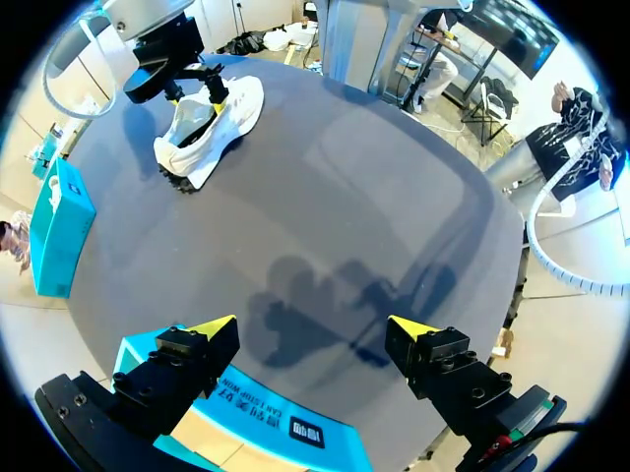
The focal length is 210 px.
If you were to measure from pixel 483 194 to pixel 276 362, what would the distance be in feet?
1.861

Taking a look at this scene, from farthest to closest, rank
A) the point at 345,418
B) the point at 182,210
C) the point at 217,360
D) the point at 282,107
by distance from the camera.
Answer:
1. the point at 282,107
2. the point at 182,210
3. the point at 345,418
4. the point at 217,360

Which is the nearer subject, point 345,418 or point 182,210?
point 345,418

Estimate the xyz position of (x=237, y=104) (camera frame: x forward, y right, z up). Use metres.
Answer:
(0.317, -0.144, 0.259)

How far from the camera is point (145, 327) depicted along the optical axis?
0.276 m

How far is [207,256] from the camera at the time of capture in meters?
0.314

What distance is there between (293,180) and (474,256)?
39.4 centimetres

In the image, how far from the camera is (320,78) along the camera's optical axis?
1.372ft

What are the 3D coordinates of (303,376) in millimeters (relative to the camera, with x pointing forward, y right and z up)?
(280, -15, -216)

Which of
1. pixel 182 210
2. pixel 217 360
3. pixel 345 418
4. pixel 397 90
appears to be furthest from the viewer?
pixel 397 90

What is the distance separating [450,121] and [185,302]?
2.259 m

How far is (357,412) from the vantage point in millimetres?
266

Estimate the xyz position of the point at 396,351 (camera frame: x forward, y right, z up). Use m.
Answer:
(0.096, 0.045, -0.061)

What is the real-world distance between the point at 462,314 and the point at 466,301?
0.027 meters

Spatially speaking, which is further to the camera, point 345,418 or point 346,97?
point 346,97

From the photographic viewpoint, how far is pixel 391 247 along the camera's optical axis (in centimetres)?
33.1

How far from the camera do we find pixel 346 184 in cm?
35.2

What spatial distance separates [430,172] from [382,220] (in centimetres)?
17.0

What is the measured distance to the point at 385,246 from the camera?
33.1 cm

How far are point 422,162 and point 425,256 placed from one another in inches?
7.81

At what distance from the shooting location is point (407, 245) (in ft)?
1.094

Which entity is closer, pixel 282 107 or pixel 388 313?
pixel 388 313

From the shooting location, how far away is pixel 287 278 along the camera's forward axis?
31.3 centimetres
